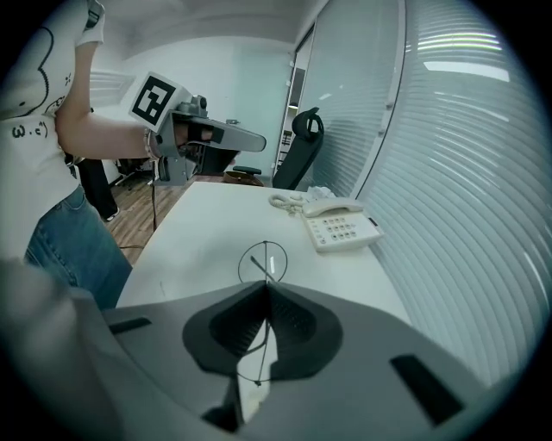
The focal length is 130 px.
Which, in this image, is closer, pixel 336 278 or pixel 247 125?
pixel 336 278

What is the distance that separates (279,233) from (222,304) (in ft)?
0.914

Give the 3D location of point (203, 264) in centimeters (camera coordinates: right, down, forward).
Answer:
(-14.0, 9.3, 23.4)

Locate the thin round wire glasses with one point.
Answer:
(263,261)

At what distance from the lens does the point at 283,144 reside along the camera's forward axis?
7.019 ft

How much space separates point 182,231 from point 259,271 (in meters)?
0.214

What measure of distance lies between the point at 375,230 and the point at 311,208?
0.193 meters

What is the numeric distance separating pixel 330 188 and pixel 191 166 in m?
0.644

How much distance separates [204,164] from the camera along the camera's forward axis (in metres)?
0.191

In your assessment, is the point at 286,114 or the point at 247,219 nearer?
the point at 247,219

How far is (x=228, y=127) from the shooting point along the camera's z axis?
135mm

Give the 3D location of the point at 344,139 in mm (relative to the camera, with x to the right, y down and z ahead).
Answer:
(345, -378, 526)

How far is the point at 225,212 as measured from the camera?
0.373 meters

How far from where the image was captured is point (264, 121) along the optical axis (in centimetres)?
182.6

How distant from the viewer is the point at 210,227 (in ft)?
1.031

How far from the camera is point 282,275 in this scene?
0.818ft

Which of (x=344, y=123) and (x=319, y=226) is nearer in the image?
(x=319, y=226)

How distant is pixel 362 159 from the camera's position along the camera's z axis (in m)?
0.427
